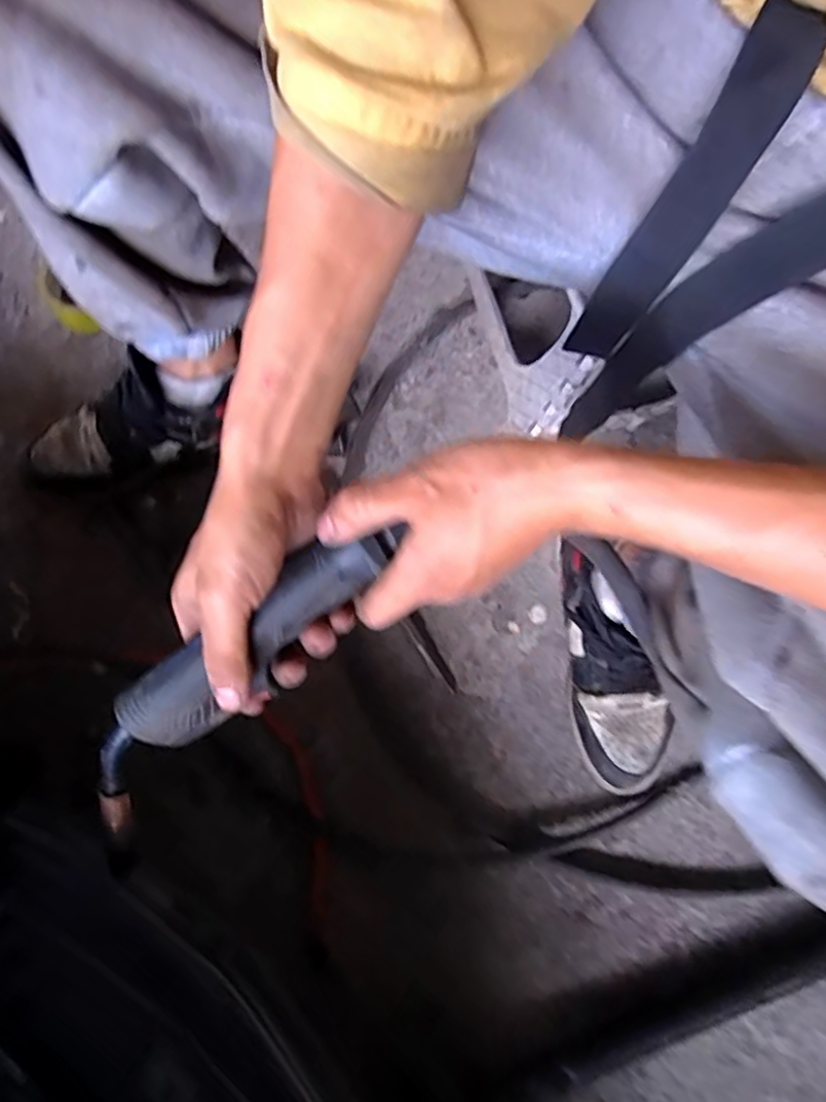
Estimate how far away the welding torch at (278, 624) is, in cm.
36.4
